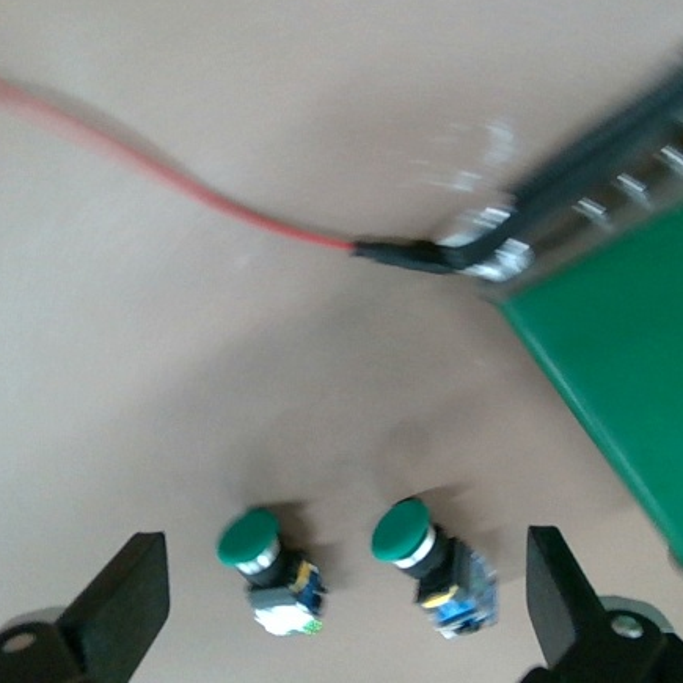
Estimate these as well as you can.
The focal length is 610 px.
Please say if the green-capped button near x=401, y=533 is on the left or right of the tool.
right
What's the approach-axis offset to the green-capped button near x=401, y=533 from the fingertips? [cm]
around 16.0 cm
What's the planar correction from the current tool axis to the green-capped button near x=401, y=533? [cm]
1.6 cm right, 7.2 cm down
